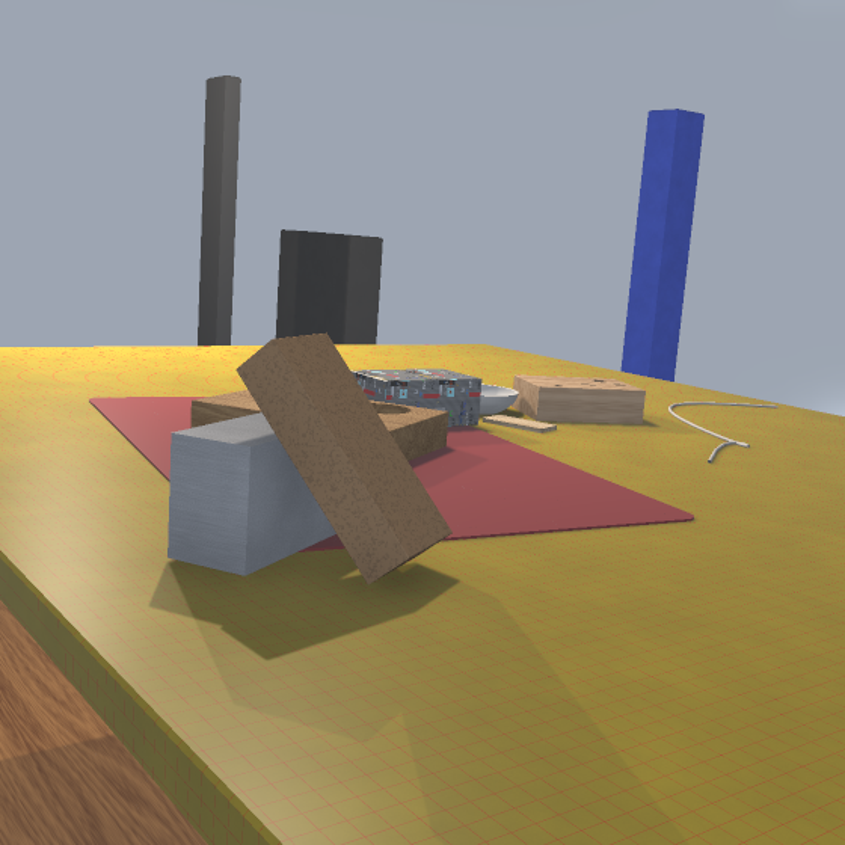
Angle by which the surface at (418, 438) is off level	90 deg
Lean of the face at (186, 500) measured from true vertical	0 deg
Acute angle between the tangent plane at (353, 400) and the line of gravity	40 deg
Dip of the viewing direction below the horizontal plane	10 deg
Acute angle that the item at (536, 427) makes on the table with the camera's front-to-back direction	55 deg
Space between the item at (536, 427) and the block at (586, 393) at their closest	2.7 centimeters
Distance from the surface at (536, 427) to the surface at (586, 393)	10.3 centimeters
